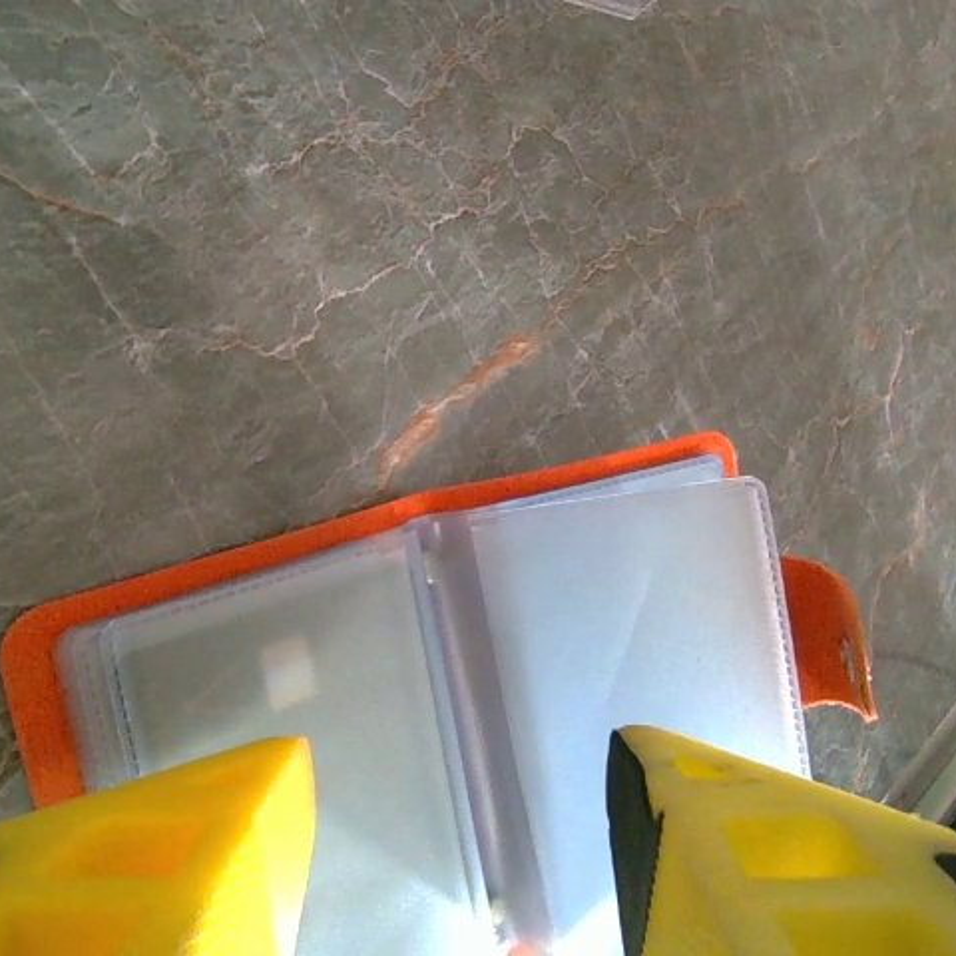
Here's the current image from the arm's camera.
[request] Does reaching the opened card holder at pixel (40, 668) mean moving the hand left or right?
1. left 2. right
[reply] 1.
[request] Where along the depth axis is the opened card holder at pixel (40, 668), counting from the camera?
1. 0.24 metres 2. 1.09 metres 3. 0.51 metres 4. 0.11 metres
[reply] 4.
